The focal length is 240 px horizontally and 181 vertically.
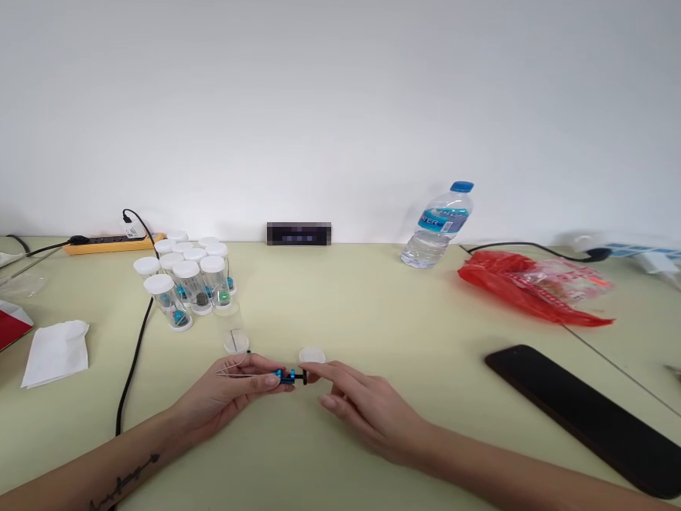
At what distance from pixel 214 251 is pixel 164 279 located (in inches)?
3.71

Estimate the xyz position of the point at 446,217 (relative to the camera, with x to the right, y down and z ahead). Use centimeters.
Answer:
(17.7, -9.2, 50.3)

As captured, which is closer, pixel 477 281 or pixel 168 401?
pixel 168 401

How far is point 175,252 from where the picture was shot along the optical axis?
12.44 inches

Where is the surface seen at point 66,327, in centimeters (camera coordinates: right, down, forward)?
(-39.7, 14.4, 27.0)

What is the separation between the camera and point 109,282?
377 mm

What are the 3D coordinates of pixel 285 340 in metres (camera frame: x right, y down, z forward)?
(-0.085, 0.169, 0.363)

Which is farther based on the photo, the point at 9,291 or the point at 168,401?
the point at 9,291

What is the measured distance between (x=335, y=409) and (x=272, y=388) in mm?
66

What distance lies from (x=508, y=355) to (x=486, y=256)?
25.9 cm

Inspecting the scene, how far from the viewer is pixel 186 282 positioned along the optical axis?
13.35 inches

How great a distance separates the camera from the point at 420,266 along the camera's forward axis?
59.3 cm

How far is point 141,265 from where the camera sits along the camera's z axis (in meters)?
0.283

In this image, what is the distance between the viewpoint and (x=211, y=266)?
315 millimetres

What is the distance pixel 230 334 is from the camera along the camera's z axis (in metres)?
0.323

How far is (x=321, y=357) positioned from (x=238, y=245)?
0.384 meters

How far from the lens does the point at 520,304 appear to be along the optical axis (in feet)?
1.604

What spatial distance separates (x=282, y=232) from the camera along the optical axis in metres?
0.585

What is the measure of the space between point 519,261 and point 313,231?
1.328 feet

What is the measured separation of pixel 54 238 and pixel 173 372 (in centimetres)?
61.7
